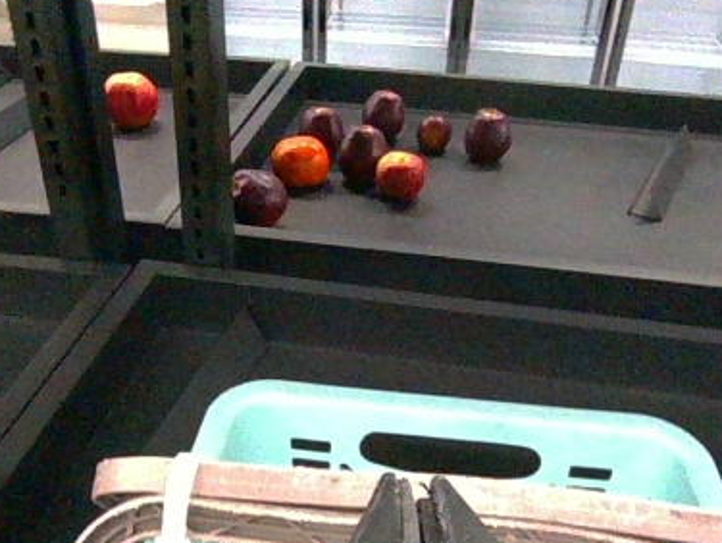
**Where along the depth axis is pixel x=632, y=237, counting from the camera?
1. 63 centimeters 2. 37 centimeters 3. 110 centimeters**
3. 110 centimeters

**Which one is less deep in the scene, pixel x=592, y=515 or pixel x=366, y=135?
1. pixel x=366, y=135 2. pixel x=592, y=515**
2. pixel x=592, y=515

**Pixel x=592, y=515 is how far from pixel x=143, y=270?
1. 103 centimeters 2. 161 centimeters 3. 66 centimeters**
3. 66 centimeters

